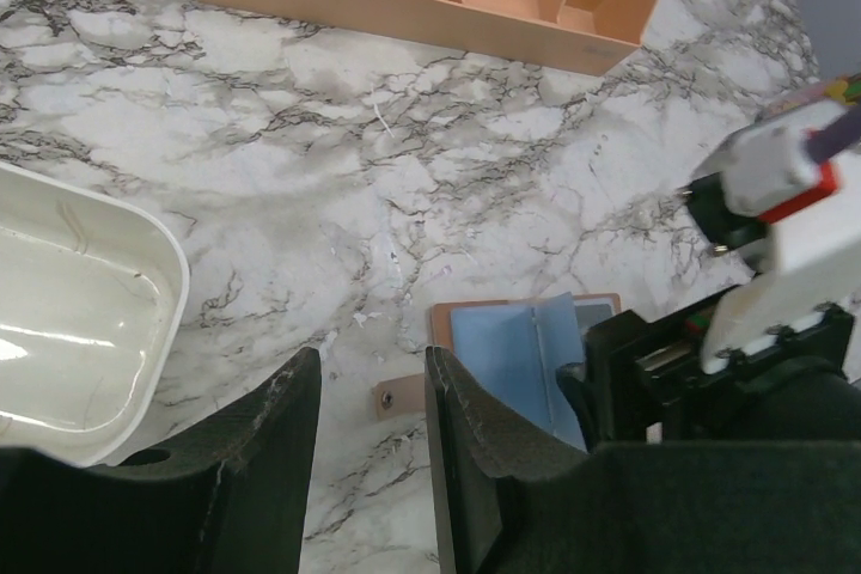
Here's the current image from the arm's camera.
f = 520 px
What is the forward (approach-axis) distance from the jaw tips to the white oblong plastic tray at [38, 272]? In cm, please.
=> Approx. 8.9 cm.
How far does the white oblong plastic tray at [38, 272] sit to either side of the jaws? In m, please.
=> Left 0.169 m.
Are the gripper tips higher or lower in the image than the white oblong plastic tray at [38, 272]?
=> Lower.
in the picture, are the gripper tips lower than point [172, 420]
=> No.
